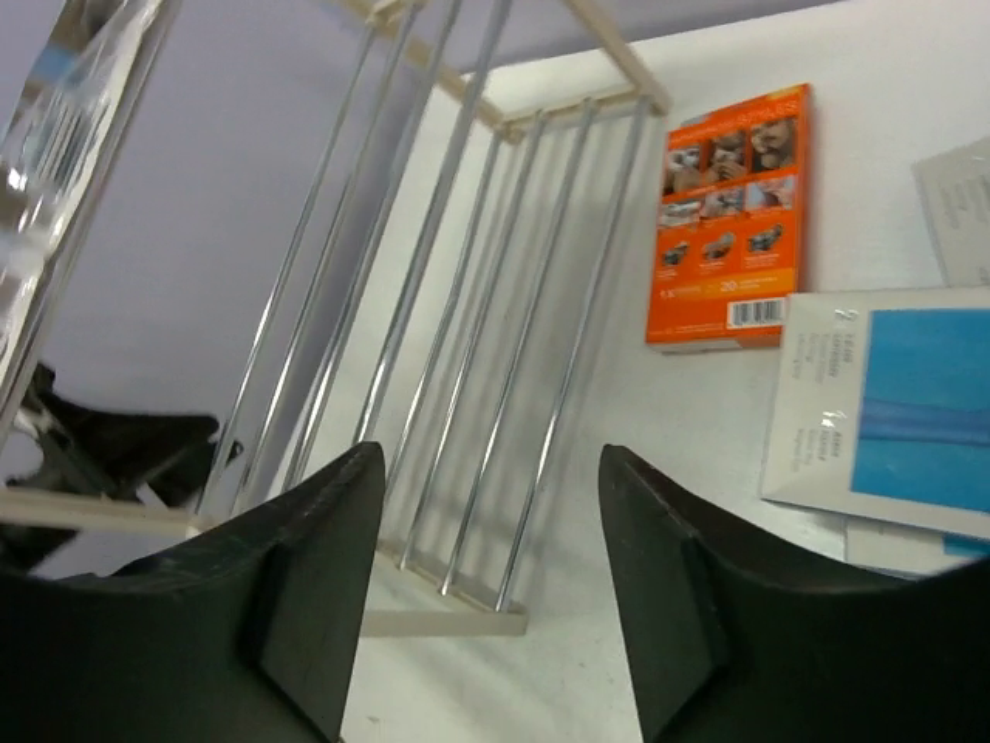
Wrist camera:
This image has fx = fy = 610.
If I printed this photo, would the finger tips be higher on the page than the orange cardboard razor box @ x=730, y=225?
No.
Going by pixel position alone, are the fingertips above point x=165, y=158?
No.
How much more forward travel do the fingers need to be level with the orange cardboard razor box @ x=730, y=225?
25.5 cm along the approach axis.
